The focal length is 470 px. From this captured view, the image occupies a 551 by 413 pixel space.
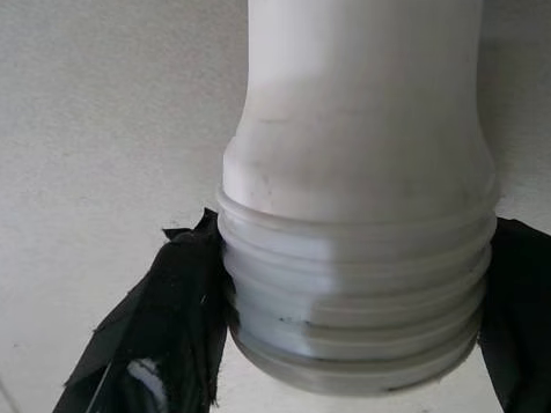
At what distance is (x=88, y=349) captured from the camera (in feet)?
0.217

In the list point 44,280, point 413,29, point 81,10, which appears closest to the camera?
point 413,29

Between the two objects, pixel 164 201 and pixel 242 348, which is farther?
pixel 164 201

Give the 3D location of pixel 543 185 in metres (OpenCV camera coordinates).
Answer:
(0.061, -0.005, 0.102)

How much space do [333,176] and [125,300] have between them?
0.035 m

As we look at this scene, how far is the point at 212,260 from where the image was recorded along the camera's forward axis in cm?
7.7

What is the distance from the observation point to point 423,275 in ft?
0.214

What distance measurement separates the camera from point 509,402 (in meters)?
0.067

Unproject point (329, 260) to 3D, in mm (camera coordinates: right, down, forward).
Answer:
(7, 7, 65)

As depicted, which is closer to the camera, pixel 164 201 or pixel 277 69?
pixel 277 69

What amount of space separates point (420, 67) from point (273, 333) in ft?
0.146

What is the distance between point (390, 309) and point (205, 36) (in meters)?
0.074

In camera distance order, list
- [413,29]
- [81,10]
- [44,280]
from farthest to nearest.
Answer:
[44,280] → [81,10] → [413,29]

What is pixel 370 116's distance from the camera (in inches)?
2.50

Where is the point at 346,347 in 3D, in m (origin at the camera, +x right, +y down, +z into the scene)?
(0.010, 0.020, 0.068)

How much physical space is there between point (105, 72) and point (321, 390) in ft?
0.290

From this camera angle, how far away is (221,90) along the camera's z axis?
0.110 m

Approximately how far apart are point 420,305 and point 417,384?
14 millimetres

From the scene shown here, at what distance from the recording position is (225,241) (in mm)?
77

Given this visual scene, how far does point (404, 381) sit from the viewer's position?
70mm

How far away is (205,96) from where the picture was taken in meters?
0.111

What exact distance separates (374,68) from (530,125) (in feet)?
0.174

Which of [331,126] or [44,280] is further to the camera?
[44,280]
